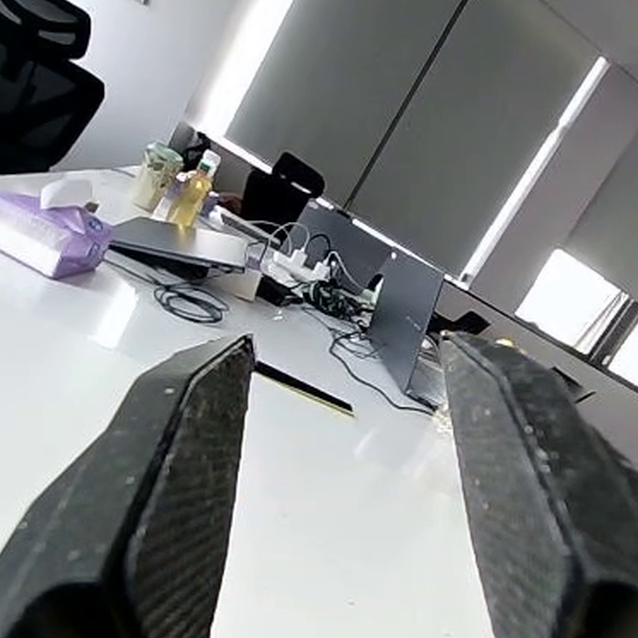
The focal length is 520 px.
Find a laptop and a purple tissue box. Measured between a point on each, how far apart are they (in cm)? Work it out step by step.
Laptop: at (413, 281), depth ≈ 102.8 cm
Purple tissue box: at (64, 242), depth ≈ 58.0 cm
Difference in the image plane ≈ 45.7 cm
Depth difference = 102.8 − 58.0 = 44.8 cm
Total distance = √(difference in the image plane² + depth difference²) = √(45.7² + 44.8²) = 64.0 cm
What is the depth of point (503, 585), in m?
0.07
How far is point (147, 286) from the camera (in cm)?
73.5
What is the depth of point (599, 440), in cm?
6.3
